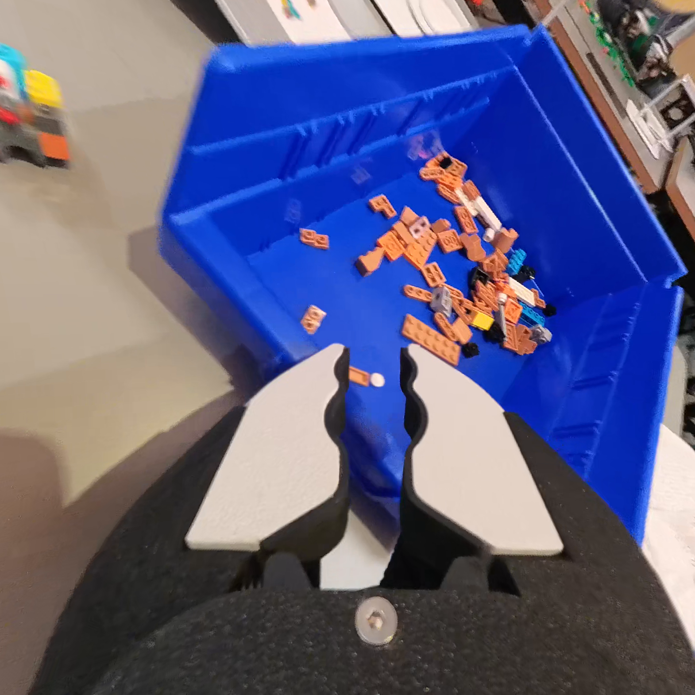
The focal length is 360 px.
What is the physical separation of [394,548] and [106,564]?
0.160 meters

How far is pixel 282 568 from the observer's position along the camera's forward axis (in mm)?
57

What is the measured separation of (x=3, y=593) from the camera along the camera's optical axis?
0.119m

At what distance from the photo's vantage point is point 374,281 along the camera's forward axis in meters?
0.237

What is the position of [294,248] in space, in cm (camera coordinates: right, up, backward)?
(-2.9, 5.6, -21.5)

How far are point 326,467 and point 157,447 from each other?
107 mm

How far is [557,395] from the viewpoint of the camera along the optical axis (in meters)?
0.228

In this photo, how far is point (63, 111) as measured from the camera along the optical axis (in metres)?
0.181

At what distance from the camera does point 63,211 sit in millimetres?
167

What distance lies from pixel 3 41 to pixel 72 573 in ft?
0.733

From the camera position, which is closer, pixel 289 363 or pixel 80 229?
pixel 289 363

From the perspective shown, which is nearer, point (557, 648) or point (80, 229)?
point (557, 648)

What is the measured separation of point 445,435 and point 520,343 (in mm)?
239

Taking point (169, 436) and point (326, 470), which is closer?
point (326, 470)

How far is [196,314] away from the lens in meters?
0.179

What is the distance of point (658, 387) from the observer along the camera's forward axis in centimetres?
17.9

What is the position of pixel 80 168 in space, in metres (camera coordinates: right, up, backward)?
(-0.118, 0.078, -0.176)

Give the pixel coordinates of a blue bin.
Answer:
(595,204)
